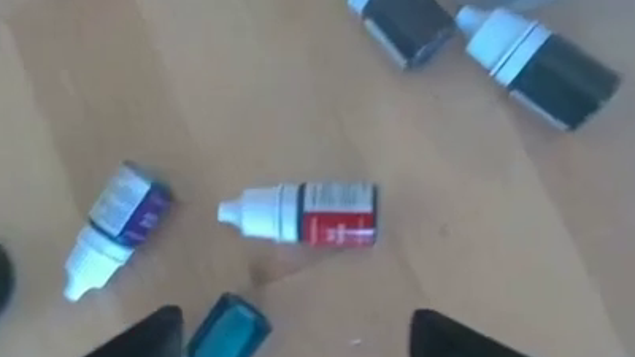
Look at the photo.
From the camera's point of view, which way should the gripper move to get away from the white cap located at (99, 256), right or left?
right

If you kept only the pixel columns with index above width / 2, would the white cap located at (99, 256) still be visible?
no

